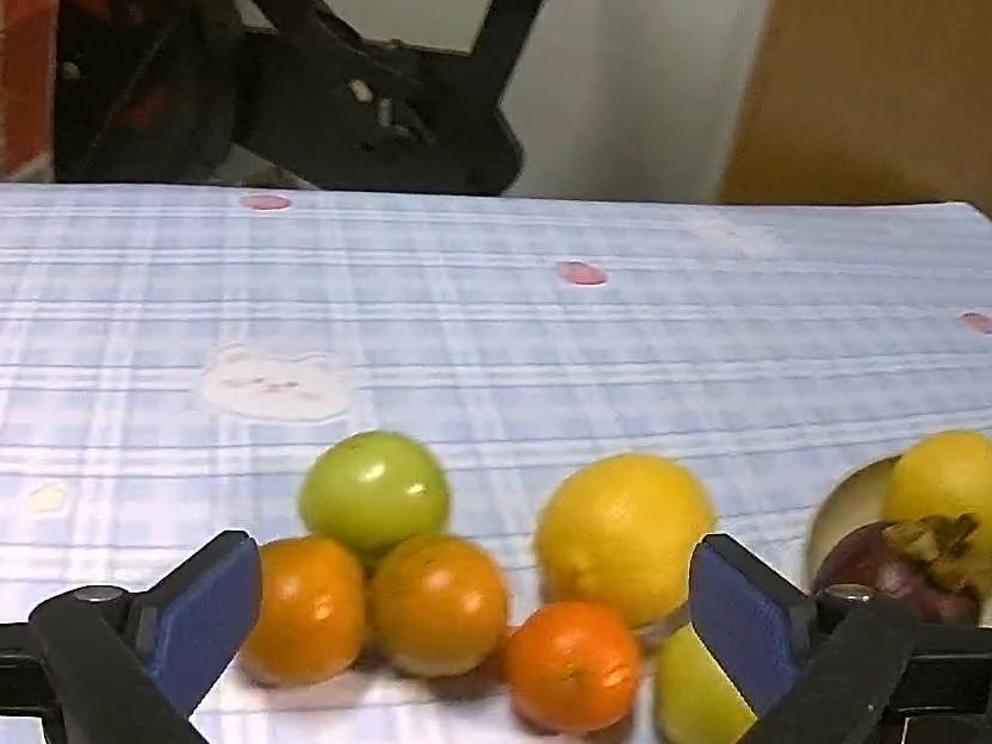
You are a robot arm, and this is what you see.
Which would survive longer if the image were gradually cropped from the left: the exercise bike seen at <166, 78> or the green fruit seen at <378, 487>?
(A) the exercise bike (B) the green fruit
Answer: (B) the green fruit
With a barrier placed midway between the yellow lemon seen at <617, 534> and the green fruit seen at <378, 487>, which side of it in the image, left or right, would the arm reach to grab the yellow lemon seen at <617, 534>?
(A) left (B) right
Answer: (B) right
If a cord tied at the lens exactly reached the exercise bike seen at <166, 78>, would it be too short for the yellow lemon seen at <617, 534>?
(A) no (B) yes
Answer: (A) no
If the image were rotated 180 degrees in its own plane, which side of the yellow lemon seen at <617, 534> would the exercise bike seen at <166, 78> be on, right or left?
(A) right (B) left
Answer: (A) right
